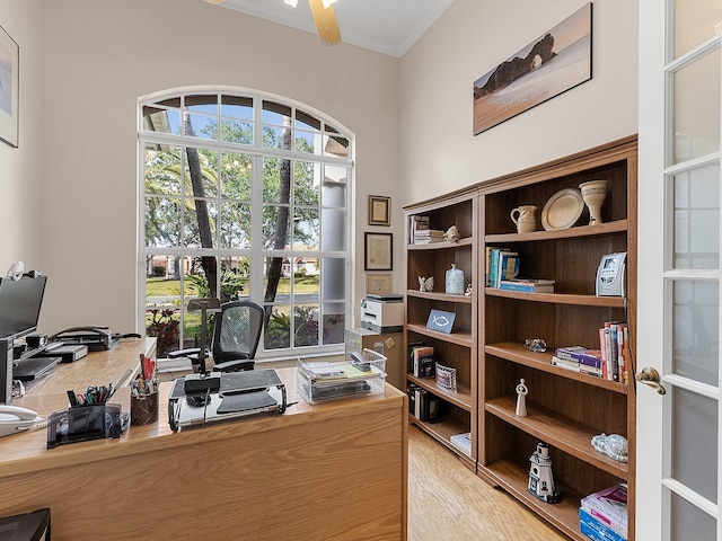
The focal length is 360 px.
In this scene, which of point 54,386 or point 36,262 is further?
point 36,262

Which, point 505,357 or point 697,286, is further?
point 505,357

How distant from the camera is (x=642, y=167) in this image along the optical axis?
139 centimetres

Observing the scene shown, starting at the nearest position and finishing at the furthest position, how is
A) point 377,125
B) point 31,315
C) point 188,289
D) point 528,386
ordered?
point 31,315
point 528,386
point 188,289
point 377,125

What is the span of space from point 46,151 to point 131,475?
2741 millimetres

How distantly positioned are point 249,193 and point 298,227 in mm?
546

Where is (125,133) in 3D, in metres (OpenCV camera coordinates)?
(-1.85, -1.08, 2.86)

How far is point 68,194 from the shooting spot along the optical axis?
2.71 meters

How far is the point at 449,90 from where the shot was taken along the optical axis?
3.12 metres

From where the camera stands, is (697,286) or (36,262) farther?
(36,262)

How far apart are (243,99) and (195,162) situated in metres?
0.75

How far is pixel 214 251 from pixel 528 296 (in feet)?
8.42

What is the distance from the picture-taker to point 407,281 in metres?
3.23

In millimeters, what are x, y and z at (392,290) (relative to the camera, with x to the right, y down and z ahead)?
(329, 210, 3867)

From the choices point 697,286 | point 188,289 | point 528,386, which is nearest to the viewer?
point 697,286

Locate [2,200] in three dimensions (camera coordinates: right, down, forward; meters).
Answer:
(-2.11, -0.41, 2.14)

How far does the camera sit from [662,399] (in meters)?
1.30

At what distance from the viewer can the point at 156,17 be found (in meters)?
2.96

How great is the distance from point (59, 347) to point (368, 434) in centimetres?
199

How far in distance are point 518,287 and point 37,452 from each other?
2.16 m

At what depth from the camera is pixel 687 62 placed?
123cm

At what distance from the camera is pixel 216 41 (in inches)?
124

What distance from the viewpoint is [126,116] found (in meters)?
2.87
